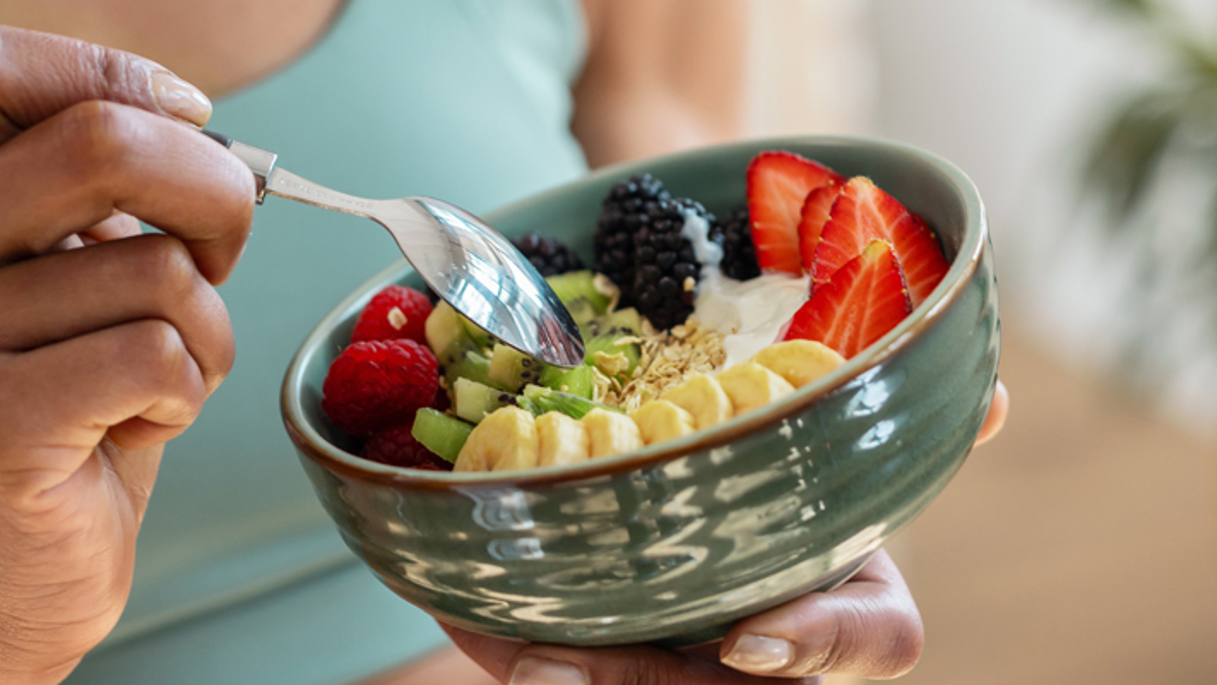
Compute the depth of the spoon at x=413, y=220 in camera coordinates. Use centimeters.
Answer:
41.6 centimeters
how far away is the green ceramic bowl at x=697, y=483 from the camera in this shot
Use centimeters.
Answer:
34.9 centimeters
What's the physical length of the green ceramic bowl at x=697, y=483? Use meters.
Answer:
0.140 meters
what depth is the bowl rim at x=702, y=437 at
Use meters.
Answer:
0.345 meters
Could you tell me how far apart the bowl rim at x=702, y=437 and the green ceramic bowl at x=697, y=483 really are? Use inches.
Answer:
0.4 inches
